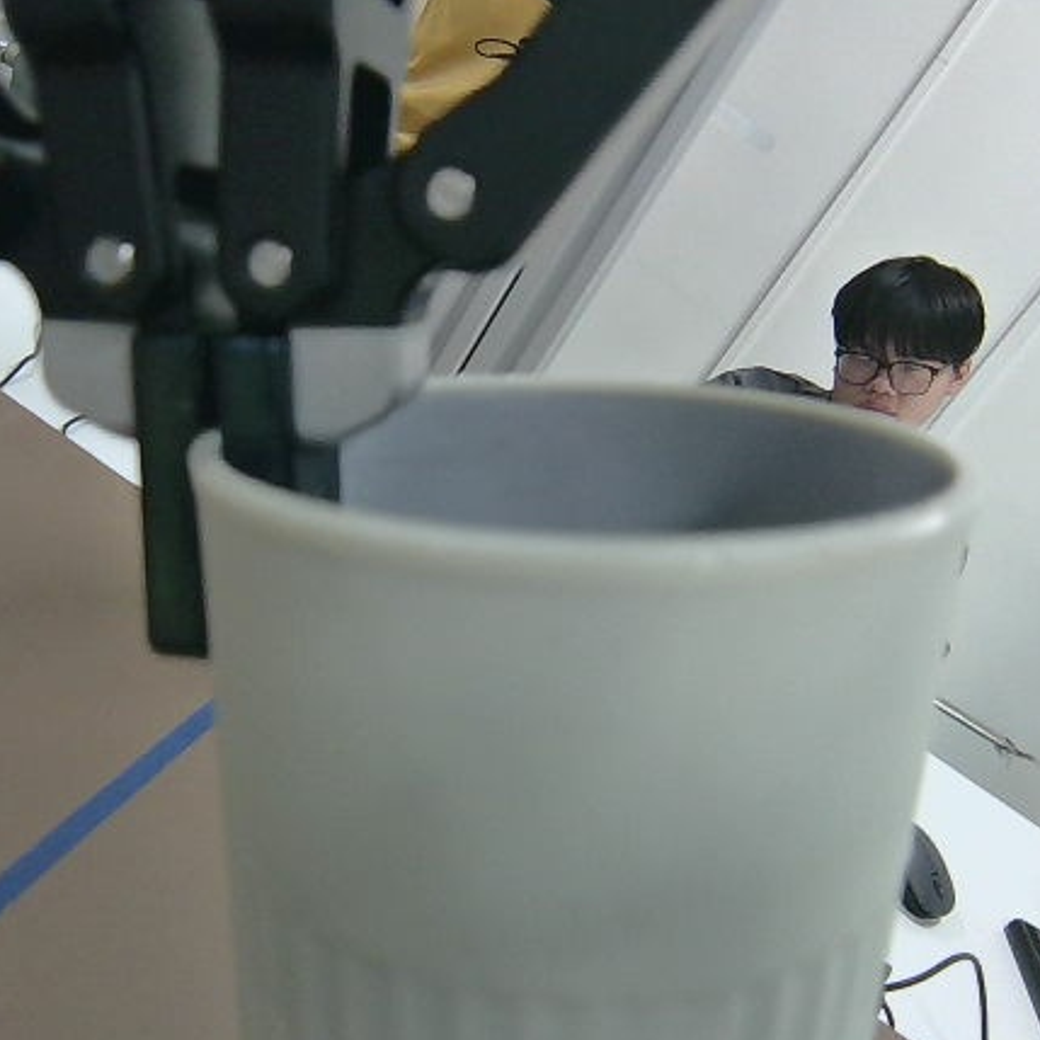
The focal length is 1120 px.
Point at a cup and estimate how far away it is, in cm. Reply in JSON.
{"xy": [573, 699], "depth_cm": 7.6}
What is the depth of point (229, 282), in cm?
9.4
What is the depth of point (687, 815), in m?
0.08
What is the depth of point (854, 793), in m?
0.08
